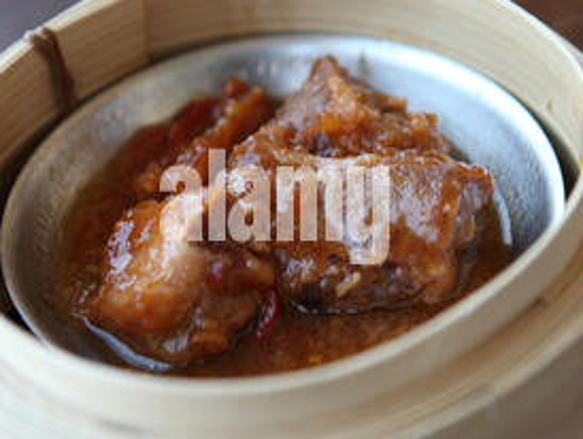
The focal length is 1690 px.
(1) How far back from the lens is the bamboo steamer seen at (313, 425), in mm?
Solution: 302 millimeters.
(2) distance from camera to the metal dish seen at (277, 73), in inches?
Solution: Maybe 16.2 inches.
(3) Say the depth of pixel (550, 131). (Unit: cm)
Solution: Maybe 37.5 centimeters.
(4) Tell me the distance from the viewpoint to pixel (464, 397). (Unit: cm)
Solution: Estimated at 30.6 centimeters.
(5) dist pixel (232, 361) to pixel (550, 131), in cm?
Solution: 9.0 centimeters or so.
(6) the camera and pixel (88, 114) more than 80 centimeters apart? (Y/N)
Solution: N
